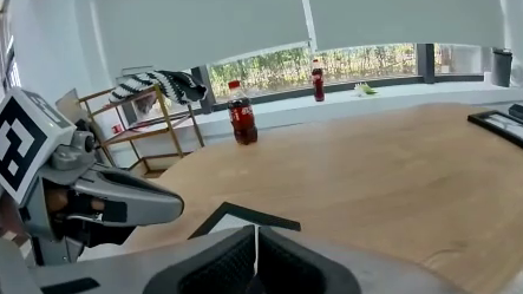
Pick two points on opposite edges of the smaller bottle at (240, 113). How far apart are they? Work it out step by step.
Physical size ≈ 16.7 cm
Endpoints: (233, 80), (248, 143)
Size in pixels = √((248 - 233)² + (143 - 80)²) = 65 px
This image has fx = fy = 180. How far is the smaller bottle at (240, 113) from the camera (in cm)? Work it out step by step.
Distance from the camera = focal length × physical size / size in pixels = 180 × 16.7 / 65 = 46.2 cm
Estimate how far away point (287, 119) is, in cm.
107.2
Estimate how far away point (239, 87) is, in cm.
43.4
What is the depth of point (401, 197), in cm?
19.9
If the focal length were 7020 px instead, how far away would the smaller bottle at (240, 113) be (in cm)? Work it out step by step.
Distance from the camera = focal length × physical size / size in pixels = 7020 × 16.7 / 65 = 1803.6 cm
